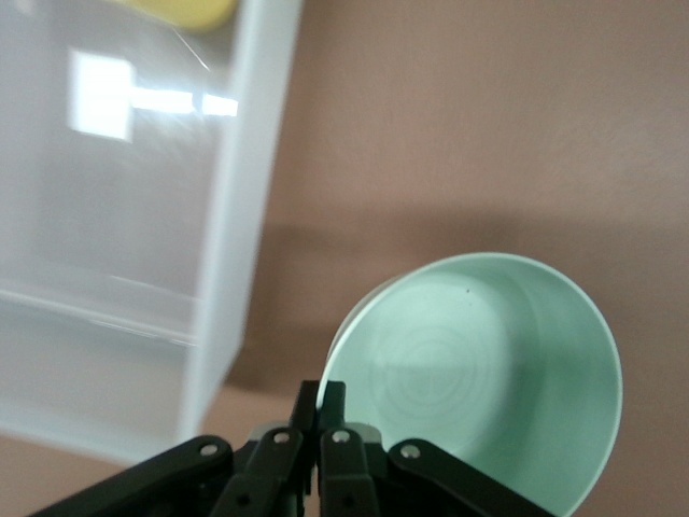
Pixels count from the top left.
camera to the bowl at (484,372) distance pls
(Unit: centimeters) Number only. 19.5
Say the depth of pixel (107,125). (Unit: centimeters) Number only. 25.8
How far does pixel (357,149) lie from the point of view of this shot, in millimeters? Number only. 253
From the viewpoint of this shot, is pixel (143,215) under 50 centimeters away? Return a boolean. true
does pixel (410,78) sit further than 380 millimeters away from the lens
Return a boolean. false
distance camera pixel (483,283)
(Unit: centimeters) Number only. 18.2
